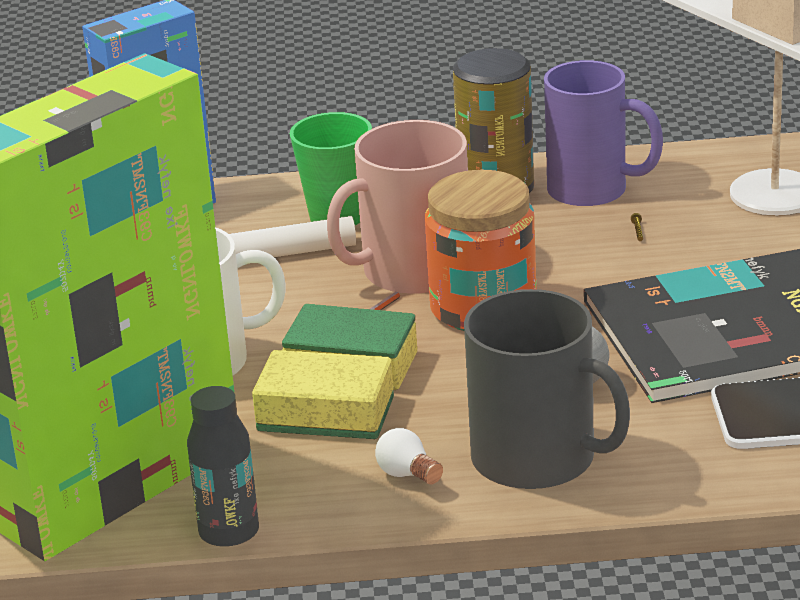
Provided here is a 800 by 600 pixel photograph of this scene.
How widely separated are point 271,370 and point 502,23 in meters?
2.205

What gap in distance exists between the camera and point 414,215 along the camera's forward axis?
5.747 ft

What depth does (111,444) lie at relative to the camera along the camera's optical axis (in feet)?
4.976

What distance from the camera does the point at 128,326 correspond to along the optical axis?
4.894 feet

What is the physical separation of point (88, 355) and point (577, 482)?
353mm

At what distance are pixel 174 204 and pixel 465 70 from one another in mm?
447

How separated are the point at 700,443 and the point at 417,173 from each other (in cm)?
32.2

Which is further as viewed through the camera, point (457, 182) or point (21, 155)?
point (457, 182)

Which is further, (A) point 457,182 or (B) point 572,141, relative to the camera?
(B) point 572,141

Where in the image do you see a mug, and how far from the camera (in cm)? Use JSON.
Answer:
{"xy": [591, 133], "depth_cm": 186.3}

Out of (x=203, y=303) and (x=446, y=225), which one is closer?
(x=203, y=303)

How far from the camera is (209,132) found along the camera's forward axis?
346.4cm

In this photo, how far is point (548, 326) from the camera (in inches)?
62.03

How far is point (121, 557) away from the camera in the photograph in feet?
4.944

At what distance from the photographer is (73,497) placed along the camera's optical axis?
1.507 meters

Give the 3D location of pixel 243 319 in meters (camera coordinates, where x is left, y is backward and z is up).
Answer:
(0.121, -1.714, -0.015)

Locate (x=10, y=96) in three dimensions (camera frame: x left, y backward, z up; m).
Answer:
(0.639, -3.622, 0.334)

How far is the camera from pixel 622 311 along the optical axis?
1.722 meters
